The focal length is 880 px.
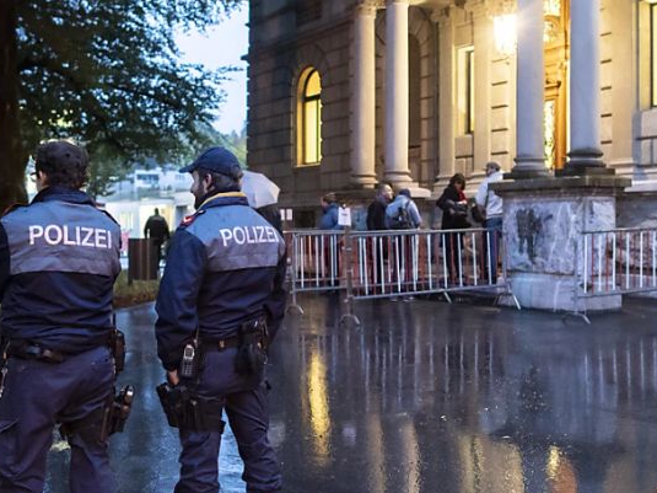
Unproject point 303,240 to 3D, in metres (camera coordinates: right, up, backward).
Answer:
(-0.38, 0.09, -13.45)

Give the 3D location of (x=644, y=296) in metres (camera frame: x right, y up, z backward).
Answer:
(4.70, -0.75, -13.18)

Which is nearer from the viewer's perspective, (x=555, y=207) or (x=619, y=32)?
(x=555, y=207)

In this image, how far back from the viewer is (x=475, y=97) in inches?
683

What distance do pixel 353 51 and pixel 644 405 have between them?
13.1 m

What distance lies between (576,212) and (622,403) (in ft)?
17.6

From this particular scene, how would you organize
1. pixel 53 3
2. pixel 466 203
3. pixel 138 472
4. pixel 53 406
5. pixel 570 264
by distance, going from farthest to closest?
pixel 53 3, pixel 466 203, pixel 570 264, pixel 138 472, pixel 53 406

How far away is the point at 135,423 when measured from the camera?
21.0 ft

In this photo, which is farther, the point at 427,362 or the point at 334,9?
the point at 334,9

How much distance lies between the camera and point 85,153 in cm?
386

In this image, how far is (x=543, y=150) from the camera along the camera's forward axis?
13091 mm

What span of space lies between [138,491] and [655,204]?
34.6 ft

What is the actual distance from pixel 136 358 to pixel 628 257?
6.65 metres

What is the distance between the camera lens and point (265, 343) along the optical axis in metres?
4.23

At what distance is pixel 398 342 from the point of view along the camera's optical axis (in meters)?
9.84

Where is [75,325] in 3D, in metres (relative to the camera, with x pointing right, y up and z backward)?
(-1.06, -0.33, -3.67)

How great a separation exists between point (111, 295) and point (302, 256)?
940 centimetres

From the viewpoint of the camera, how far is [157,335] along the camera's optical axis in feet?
13.2

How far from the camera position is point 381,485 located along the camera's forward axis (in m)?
4.87

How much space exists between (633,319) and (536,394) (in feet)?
15.0

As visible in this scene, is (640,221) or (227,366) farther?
(640,221)

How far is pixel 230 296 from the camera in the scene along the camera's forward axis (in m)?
4.12

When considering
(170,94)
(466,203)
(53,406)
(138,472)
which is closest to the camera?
(53,406)
